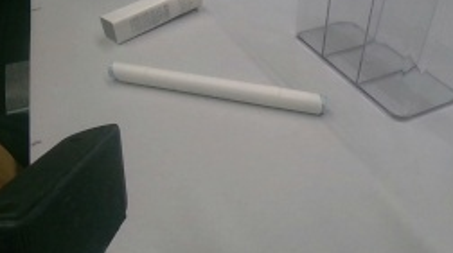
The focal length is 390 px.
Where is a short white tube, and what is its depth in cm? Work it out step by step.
Pixel: (272, 95)
Endpoints: (110, 69), (322, 105)
Apparent size = √((322 - 110)² + (105 - 69)²) = 215 px
Real size ≈ 14.3 cm
Distance = focal length × real size / apparent size = 390 × 14.3 / 215 = 25.9 cm
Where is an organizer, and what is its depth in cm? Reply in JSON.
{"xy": [385, 18], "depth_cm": 22.2}
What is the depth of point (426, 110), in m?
0.245
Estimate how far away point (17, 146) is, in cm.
33.0
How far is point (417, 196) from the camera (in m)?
0.196
